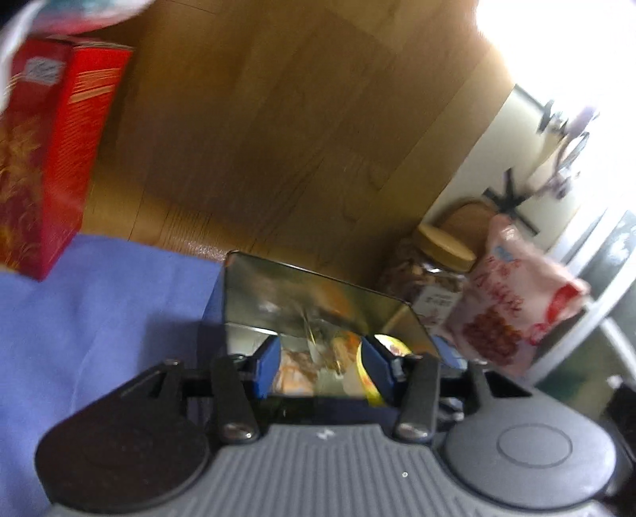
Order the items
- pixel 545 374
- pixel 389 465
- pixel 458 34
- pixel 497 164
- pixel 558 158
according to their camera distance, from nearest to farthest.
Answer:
pixel 389 465 → pixel 458 34 → pixel 558 158 → pixel 497 164 → pixel 545 374

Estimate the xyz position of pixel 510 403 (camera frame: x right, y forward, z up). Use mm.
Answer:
(51, 63, -36)

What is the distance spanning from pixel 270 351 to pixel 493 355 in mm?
449

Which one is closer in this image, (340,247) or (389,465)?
(389,465)

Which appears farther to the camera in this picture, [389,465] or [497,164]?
[497,164]

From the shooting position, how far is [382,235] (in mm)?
404

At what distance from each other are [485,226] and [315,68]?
1.126 ft

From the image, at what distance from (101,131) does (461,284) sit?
443 mm

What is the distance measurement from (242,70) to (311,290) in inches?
8.44

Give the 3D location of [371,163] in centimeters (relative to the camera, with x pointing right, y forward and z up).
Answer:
(5.3, 32.4, 12.6)

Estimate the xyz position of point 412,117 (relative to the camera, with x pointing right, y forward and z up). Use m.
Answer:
(0.098, 0.291, 0.175)

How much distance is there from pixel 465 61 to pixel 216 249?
0.37 metres

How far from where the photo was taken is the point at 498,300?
1.333 feet

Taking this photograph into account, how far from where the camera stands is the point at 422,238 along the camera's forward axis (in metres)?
0.35

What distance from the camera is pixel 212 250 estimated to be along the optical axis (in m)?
0.32

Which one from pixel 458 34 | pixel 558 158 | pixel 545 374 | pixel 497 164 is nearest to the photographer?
pixel 458 34

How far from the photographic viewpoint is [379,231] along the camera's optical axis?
397 millimetres

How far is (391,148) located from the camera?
0.32 metres

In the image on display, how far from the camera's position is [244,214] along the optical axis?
0.33 meters

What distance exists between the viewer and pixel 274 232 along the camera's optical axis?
358 mm

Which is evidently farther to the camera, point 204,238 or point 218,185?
point 204,238

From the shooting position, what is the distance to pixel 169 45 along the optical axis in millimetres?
180

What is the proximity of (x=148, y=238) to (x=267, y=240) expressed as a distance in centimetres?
14.8
